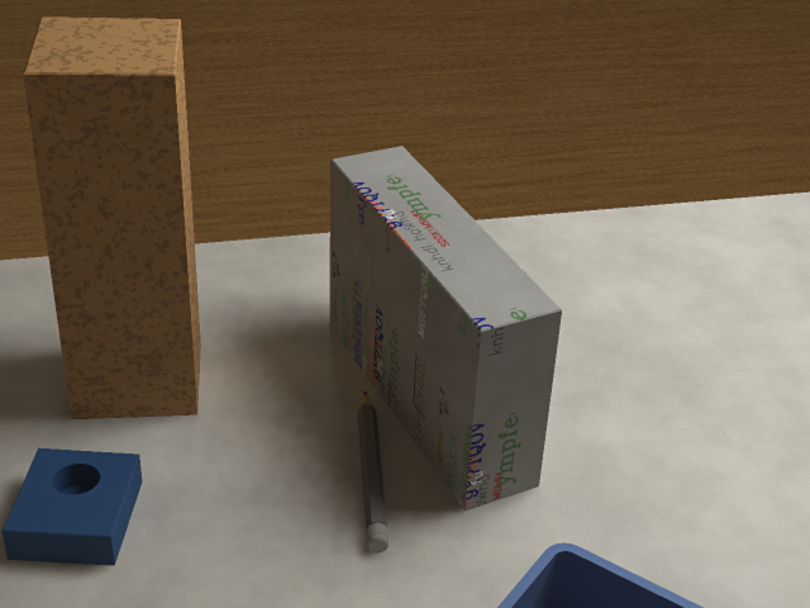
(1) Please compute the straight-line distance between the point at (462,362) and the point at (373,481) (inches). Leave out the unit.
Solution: 3.5
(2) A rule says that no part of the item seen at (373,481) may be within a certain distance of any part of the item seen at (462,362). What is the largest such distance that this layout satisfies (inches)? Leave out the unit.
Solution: 0.3
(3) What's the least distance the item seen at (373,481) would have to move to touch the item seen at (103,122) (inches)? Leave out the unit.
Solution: 3.5
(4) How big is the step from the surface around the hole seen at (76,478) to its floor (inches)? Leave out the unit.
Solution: 0.6
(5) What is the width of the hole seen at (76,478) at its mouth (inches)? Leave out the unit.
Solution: 0.9
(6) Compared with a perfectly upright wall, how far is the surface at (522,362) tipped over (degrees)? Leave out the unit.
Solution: 0
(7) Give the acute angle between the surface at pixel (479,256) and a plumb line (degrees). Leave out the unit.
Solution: 90
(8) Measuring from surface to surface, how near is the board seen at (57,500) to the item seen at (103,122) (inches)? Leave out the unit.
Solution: 1.8
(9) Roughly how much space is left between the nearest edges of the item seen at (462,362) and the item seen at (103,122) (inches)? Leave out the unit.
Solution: 3.1
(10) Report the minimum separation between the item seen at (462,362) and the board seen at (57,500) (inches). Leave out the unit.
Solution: 5.7
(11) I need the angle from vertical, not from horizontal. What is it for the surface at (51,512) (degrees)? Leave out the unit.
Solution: 90
